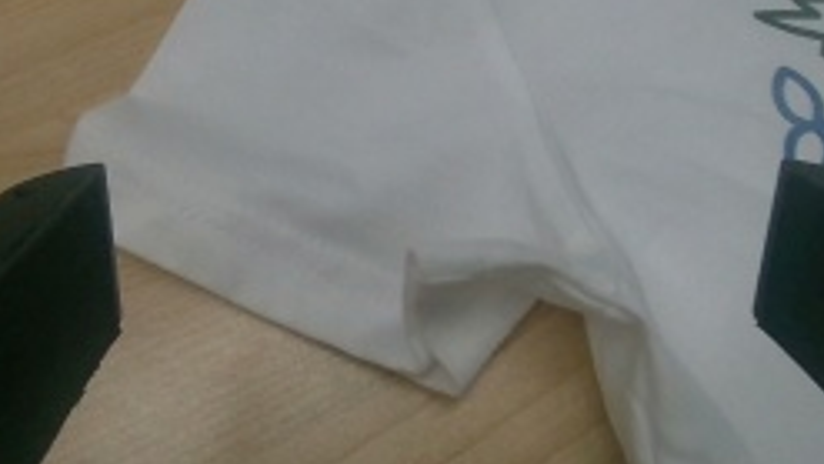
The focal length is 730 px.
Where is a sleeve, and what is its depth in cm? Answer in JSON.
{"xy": [315, 145], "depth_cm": 17.6}
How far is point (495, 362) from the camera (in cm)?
15.5
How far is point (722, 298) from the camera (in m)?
0.16
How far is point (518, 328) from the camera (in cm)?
15.8
